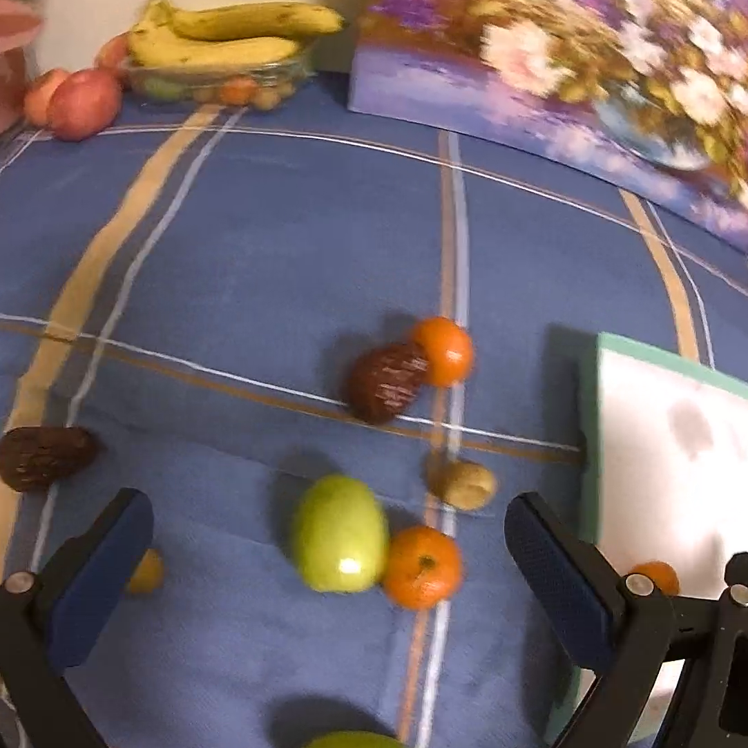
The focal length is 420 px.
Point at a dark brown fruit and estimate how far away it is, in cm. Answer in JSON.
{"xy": [385, 378], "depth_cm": 18.6}
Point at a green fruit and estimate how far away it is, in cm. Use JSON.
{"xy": [339, 534], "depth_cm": 15.1}
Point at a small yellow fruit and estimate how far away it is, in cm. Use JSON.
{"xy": [147, 577], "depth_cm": 15.2}
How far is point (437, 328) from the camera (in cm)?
20.1
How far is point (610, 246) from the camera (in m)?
0.282
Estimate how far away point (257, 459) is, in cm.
19.6
